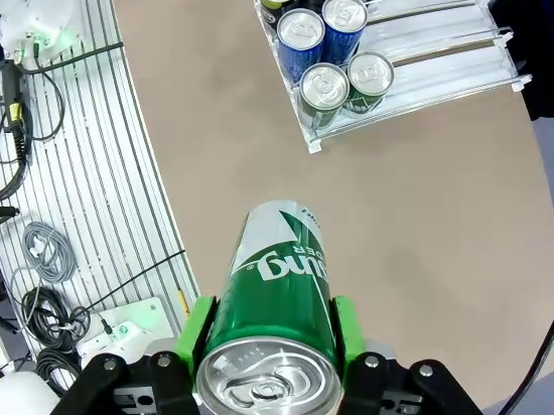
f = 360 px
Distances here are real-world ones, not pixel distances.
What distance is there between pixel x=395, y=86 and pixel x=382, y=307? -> Somewhere around 0.327 m.
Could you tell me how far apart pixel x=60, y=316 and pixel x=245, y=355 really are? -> The distance is about 0.729 m.
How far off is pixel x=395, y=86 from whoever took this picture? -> 0.492 m from the camera.
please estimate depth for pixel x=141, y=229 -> Somewhere near 0.660 m.
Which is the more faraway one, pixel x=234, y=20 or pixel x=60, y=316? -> Pixel x=60, y=316 is farther.
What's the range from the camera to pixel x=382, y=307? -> Depth: 0.512 m.
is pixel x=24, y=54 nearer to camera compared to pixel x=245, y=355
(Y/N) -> N
